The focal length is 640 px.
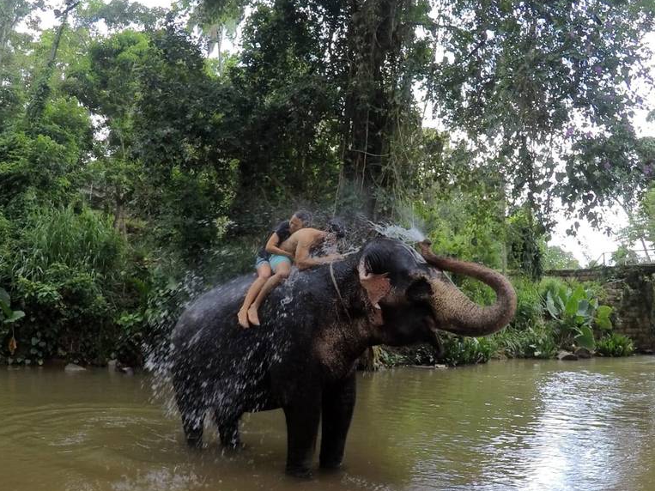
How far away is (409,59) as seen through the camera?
9.14 metres

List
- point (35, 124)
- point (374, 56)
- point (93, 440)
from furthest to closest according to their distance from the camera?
point (35, 124), point (374, 56), point (93, 440)

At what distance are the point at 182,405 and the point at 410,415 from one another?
8.88 ft

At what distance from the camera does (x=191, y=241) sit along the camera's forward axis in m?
10.4

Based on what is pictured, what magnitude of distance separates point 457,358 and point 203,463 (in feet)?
30.0

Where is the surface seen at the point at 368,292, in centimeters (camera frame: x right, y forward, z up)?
(24, 379, -28)

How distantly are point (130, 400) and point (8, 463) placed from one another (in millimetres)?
2897

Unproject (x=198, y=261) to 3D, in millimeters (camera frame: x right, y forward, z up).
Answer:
(-2063, 10400, -254)

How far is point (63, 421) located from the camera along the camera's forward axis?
567 cm

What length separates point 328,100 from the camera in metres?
10.1

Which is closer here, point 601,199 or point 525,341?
point 601,199

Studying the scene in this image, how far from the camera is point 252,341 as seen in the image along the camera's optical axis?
13.6ft

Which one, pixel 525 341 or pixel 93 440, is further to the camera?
pixel 525 341

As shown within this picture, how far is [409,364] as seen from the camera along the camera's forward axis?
12.0m

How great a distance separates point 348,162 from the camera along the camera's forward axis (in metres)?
10.1

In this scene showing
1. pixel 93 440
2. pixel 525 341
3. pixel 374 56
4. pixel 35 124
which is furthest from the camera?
pixel 525 341

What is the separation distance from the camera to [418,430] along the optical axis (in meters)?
5.75

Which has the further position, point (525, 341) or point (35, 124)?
point (525, 341)

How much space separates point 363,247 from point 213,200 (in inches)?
280

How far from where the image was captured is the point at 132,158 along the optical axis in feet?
36.7

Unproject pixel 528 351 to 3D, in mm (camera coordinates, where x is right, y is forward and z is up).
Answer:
(4907, 15501, -2590)

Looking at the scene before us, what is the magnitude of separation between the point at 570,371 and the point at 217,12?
9466 mm

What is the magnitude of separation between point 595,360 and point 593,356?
4.99ft
